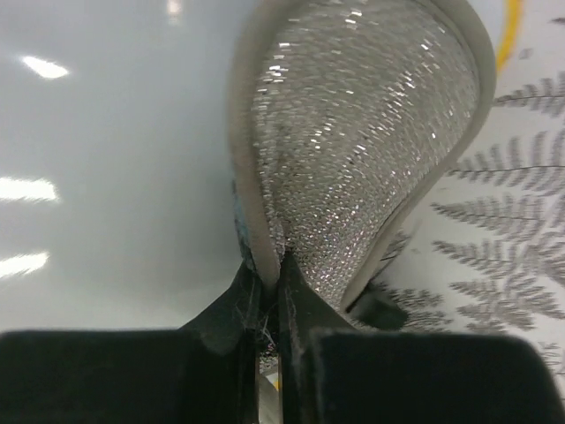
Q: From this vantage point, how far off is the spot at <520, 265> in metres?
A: 0.168
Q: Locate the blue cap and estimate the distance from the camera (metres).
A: Not visible
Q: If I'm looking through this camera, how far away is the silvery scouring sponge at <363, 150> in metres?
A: 0.138
